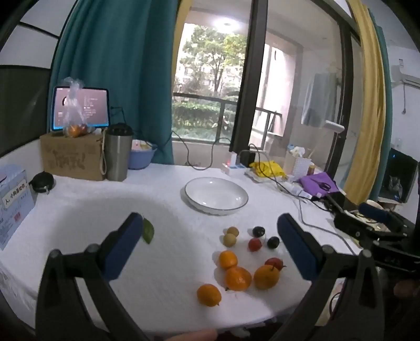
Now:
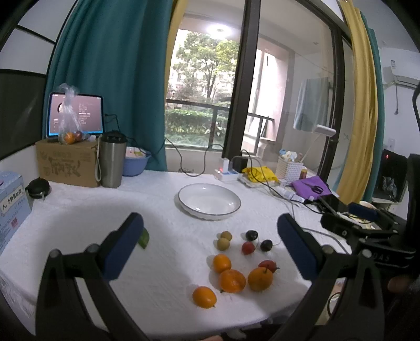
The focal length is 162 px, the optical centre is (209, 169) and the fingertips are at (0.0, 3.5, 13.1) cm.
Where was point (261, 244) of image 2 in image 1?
[268, 241]
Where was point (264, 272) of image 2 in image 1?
[270, 270]
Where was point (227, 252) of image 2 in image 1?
[234, 249]
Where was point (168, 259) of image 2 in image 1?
[174, 253]
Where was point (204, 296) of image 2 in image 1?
[208, 294]
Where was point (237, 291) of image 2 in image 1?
[243, 289]
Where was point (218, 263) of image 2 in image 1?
[224, 260]
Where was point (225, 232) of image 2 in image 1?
[232, 227]
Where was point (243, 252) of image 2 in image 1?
[250, 249]
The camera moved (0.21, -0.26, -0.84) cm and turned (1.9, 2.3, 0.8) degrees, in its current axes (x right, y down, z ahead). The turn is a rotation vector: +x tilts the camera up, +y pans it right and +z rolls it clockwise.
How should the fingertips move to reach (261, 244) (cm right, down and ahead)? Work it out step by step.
Match in image 1: (268, 241)
Lens distortion: too large to triangulate
Estimated depth: about 30.7 cm
Right of the camera: about 11.2 cm
Down from the camera: about 16.1 cm
From the fingertips = (right, down, depth) - fingertips = (11.2, 16.1, 30.7) - (0.0, 3.5, 13.1) = (11.2, 12.6, 17.6) cm
Between the fingers? no
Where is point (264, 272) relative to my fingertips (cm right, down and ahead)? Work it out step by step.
Match in image 1: (270, 270)
Lens distortion: too large to triangulate
Estimated depth: about 20.7 cm
Right of the camera: about 8.7 cm
Down from the camera: about 16.4 cm
From the fingertips = (right, down, depth) - fingertips = (8.7, 16.4, 20.7) - (0.0, 3.5, 13.1) = (8.7, 12.9, 7.6) cm
Between the fingers? no
